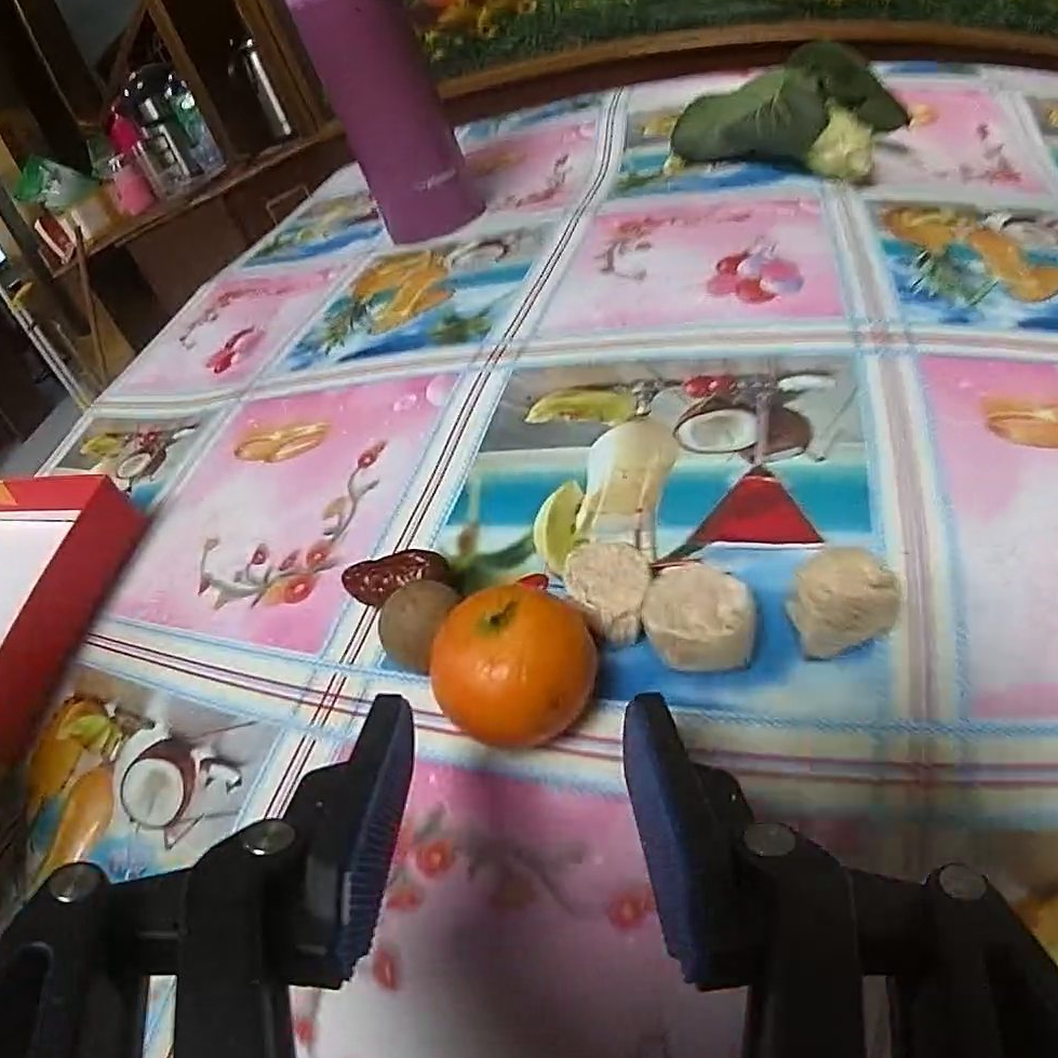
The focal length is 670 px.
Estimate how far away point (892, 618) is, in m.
0.12
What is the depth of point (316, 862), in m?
0.08
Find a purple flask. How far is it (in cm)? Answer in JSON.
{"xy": [404, 170], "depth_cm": 34.5}
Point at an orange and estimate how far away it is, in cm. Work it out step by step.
Location: (512, 653)
Edges: (443, 624), (583, 708)
Size in pixels = √((583 − 443)² + (708 − 624)²) = 163 px
Real size ≈ 3.3 cm
Distance = focal length × real size / size in pixels = 670 × 3.3 / 163 = 13.6 cm
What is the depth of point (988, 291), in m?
0.20
